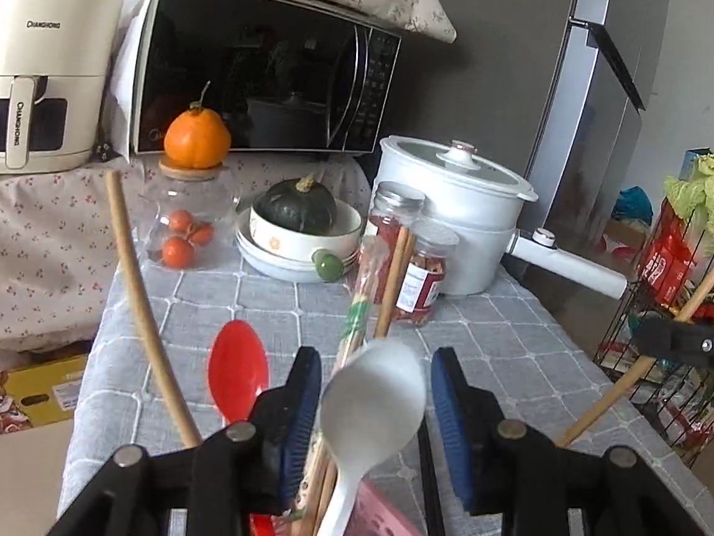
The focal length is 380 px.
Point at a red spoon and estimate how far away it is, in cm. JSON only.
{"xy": [238, 364], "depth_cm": 15.1}
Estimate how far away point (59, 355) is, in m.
0.431
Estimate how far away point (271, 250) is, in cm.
44.8
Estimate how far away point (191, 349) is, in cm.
32.5
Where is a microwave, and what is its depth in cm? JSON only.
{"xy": [297, 71], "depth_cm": 53.5}
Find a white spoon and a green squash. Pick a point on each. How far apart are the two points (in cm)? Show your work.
White spoon: at (373, 400), depth ≈ 11.4 cm
Green squash: at (301, 206), depth ≈ 45.8 cm
Offset across the image ≈ 14.4 cm
Depth offset = 45.8 − 11.4 = 34.4 cm
Distance = √(offset across the image² + depth offset²) = √(14.4² + 34.4²) = 37.3 cm
